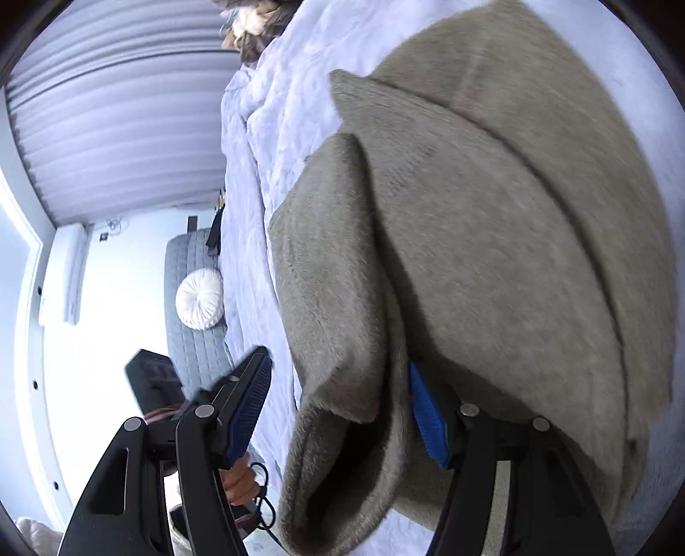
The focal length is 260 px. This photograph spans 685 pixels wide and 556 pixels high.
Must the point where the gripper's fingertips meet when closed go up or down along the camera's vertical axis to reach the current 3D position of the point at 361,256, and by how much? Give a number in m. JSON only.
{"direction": "up", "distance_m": 0.053}

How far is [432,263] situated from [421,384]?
0.169 ft

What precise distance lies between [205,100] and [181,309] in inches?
52.39

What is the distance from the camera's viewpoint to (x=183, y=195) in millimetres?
1888

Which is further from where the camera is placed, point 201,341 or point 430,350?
point 201,341

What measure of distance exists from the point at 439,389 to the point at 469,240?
5.8 centimetres

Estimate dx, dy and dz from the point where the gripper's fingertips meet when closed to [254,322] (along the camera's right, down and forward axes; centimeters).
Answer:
(-19.4, 3.8, 46.0)

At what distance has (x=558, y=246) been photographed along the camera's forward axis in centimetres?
6.2

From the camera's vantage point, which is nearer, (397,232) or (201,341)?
(397,232)

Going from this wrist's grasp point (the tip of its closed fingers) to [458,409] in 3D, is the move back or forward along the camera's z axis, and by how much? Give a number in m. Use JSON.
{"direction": "back", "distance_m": 0.054}

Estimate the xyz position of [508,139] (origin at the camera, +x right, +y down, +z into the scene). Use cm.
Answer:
(6.2, -5.4, 6.8)

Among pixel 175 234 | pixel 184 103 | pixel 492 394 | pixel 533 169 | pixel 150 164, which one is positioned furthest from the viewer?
pixel 175 234

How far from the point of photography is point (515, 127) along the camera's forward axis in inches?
2.48

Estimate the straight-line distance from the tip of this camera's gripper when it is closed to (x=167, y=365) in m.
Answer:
0.21

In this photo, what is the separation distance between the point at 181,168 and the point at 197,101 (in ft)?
2.01

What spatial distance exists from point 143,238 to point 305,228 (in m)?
2.30

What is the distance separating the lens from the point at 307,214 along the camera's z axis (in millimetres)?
165

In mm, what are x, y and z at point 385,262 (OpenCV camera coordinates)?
(24, -14, 128)

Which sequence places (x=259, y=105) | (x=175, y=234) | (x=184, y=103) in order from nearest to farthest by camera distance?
1. (x=259, y=105)
2. (x=184, y=103)
3. (x=175, y=234)

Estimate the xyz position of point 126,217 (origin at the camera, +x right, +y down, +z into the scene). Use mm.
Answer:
(-1909, -659, 1746)

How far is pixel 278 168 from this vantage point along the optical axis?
286 millimetres

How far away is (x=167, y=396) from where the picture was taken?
0.589ft

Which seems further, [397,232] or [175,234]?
[175,234]

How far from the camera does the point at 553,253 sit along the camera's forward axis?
0.06m

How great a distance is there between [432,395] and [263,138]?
42.8 centimetres

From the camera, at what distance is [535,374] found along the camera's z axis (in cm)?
7.2

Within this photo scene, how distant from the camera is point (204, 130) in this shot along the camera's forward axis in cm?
138.4
